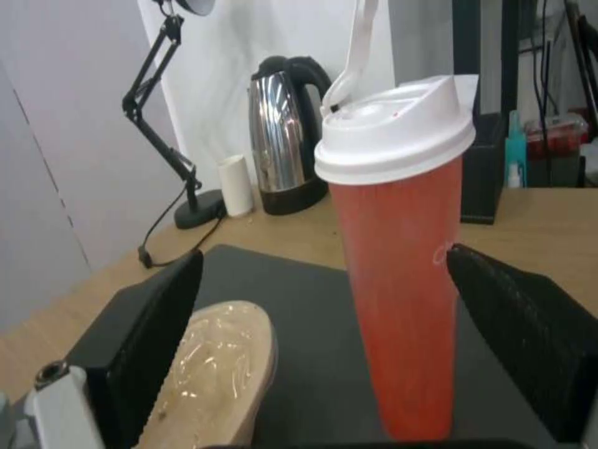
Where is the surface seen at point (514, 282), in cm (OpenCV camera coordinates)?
(6.3, 1.3, 8.8)

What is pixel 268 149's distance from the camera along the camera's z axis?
24.85 inches

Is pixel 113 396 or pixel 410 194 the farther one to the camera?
pixel 410 194

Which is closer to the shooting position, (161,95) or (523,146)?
(523,146)

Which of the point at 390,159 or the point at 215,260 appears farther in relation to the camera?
the point at 215,260

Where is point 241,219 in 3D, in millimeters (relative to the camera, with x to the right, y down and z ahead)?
(-137, -8, 702)

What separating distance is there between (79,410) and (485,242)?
1.482ft

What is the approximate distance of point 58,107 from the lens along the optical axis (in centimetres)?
94.4

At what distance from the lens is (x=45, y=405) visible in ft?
0.20

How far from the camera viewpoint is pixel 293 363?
32.6 cm

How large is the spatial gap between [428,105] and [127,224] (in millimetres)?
1195

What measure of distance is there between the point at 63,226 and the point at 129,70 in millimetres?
454

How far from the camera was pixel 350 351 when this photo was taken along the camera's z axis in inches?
12.51

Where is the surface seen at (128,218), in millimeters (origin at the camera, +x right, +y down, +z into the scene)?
(-636, -16, 1107)

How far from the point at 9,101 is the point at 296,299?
1034mm

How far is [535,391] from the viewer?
0.264ft

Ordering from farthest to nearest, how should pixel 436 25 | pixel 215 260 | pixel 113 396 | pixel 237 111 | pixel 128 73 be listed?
pixel 128 73 > pixel 237 111 > pixel 436 25 > pixel 215 260 > pixel 113 396

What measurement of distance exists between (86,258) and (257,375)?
1.10 m

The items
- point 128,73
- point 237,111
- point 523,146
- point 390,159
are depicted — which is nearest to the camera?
point 390,159

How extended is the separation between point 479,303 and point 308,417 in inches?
8.27

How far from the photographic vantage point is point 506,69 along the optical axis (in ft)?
3.23

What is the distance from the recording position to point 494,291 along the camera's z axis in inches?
3.65

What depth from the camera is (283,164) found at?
0.63 metres
